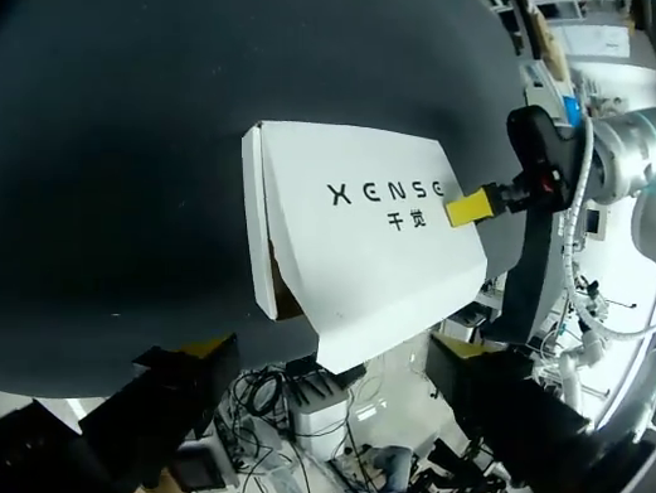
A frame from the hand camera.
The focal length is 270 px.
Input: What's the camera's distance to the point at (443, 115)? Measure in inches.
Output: approx. 12.2 inches
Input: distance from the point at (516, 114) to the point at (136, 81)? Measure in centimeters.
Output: approx. 34.6 centimeters
